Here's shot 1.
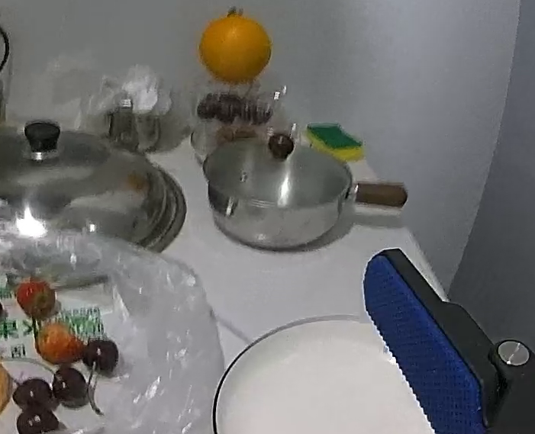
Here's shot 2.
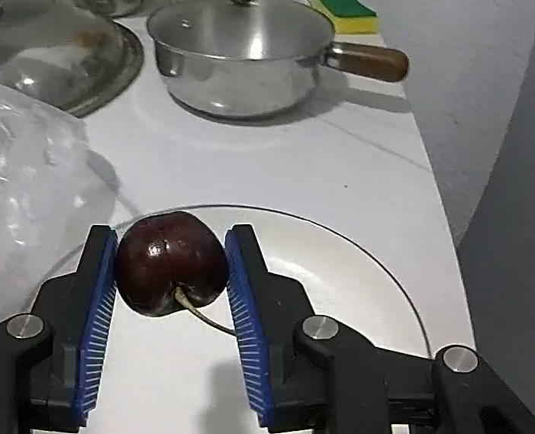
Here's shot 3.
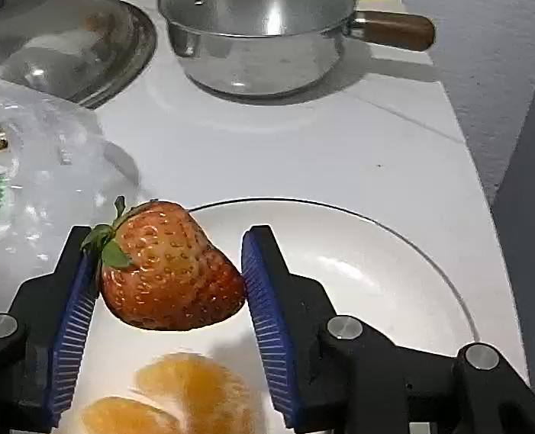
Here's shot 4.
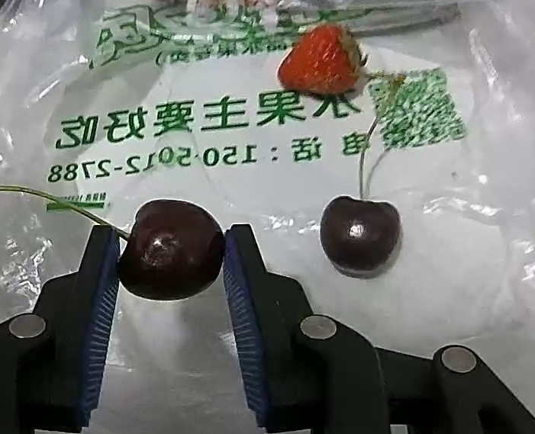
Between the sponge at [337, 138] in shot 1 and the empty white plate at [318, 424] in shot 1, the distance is 50.2 centimeters.
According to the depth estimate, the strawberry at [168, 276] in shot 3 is 10.5 centimeters from the camera.
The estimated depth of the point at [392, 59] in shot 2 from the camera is 37.2 centimeters.
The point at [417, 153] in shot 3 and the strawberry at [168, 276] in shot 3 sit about 26.7 centimeters from each other.
